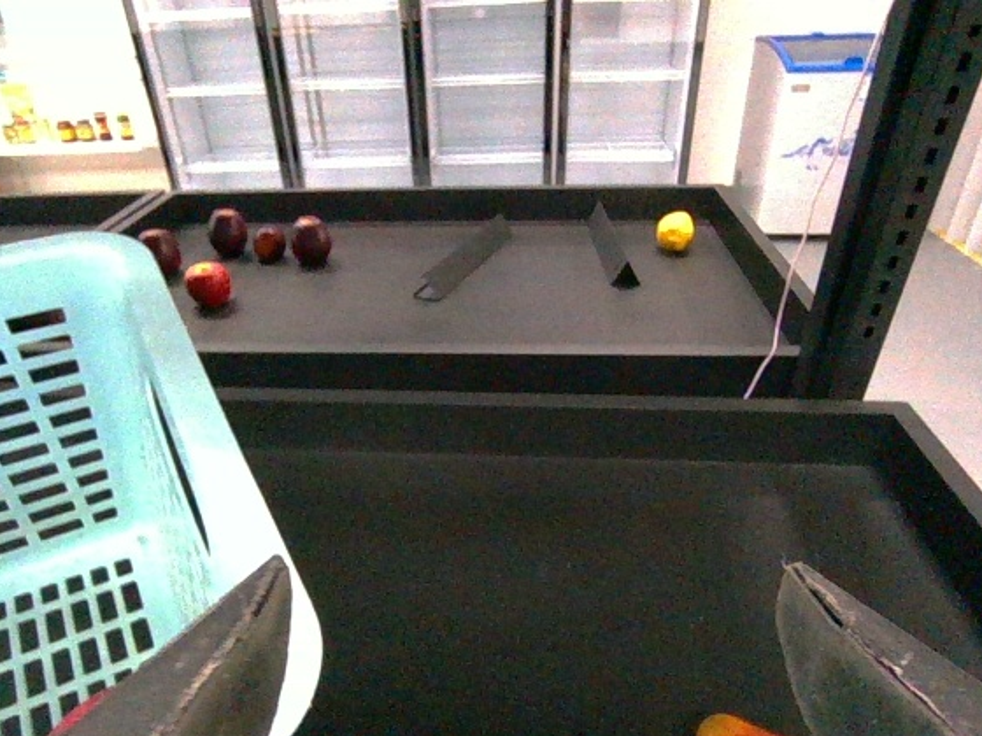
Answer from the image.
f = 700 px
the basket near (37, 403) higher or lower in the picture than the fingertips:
Higher
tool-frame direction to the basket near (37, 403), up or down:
Down
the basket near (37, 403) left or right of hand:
Left
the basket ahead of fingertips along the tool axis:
9.8 inches
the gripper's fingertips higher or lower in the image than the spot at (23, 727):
Higher
